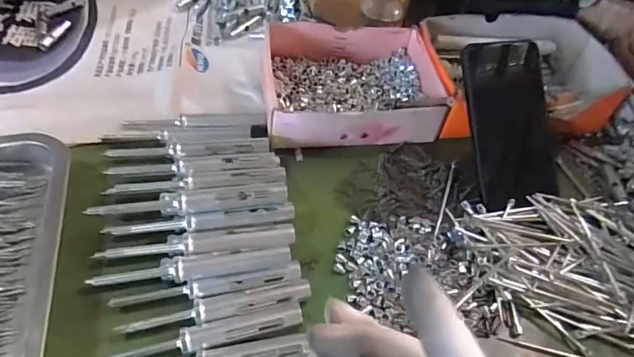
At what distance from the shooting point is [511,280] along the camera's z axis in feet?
1.136

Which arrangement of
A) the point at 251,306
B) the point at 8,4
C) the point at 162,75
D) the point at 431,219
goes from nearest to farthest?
1. the point at 251,306
2. the point at 431,219
3. the point at 162,75
4. the point at 8,4

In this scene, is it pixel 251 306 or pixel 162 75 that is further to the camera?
pixel 162 75

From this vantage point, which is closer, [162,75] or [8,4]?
[162,75]

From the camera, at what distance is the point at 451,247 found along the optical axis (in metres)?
0.372

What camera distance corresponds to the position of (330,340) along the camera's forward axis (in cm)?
18.3

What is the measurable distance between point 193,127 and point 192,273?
0.161 meters

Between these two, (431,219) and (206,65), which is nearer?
(431,219)

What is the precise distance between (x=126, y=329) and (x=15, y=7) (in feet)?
1.534

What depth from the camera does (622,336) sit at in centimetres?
33.2

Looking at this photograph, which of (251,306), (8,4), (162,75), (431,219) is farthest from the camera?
(8,4)

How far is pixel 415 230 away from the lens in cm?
38.1

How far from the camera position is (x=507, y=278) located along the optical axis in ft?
1.140

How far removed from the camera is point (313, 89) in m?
0.465

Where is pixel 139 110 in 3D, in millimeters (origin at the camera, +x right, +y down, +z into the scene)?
(-186, -71, 450)

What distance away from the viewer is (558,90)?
0.479m

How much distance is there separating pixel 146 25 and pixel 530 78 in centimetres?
45.4

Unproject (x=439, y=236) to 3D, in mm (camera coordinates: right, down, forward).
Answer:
(107, 50, 377)

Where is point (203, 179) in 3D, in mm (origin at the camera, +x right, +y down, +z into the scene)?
(-99, 1, 372)

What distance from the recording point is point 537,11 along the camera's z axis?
20.23 inches

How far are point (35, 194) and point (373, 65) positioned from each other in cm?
36.5

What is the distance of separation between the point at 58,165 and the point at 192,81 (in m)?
0.174

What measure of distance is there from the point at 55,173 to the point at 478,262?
36.3 cm
